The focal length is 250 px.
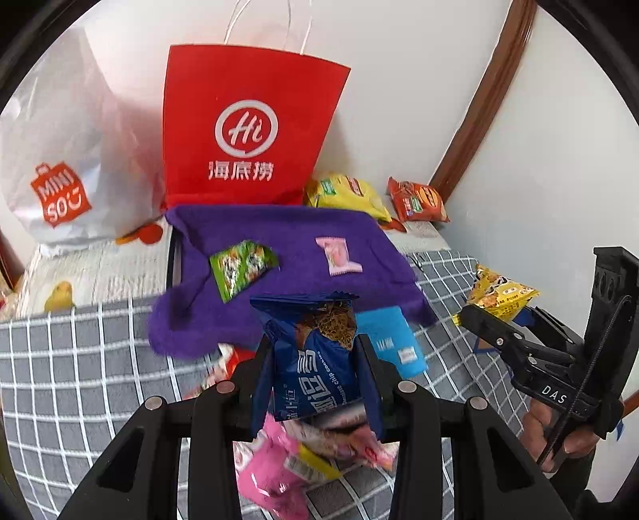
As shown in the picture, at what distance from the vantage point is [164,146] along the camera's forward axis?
0.798 feet

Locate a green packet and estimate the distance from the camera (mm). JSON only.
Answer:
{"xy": [242, 268], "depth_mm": 284}

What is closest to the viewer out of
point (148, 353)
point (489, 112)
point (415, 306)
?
point (148, 353)

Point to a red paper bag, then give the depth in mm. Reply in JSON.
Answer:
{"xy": [247, 128], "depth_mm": 273}

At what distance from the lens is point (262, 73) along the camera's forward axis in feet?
0.70

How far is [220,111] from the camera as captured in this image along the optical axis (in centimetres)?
23.9

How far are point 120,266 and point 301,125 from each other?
0.32 m

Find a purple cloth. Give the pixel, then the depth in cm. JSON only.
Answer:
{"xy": [287, 240], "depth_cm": 37.9}

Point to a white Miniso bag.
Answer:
[60,160]

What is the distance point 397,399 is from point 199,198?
14.39 inches

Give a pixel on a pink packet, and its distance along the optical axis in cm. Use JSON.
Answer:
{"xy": [338, 256], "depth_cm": 35.6}

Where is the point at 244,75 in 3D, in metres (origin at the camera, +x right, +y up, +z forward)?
(-0.084, 0.242, 0.209)

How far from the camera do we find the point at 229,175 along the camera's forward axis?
0.32 m

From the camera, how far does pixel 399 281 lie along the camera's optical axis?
35.9cm

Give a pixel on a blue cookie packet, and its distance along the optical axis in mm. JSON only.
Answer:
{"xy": [315, 375], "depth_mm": 101}

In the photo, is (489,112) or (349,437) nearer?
(349,437)

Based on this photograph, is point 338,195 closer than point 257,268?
No

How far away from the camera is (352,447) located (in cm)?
18.7

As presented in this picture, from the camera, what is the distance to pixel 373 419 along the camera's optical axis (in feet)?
0.23

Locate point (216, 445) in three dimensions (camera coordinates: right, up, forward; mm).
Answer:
(-25, -42, 48)

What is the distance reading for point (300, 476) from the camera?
0.471 feet

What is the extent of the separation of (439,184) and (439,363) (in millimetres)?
558

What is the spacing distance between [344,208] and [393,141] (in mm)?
255
